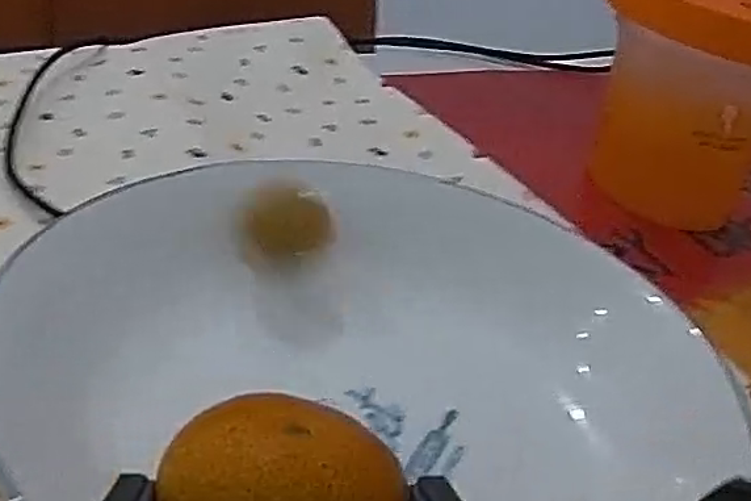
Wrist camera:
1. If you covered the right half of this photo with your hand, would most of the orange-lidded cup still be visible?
No.
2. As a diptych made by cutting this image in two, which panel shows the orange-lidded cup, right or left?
Right.
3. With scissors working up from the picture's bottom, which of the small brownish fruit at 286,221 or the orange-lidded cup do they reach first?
The small brownish fruit.
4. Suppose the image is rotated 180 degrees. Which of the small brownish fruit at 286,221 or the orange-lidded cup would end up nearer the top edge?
The small brownish fruit.
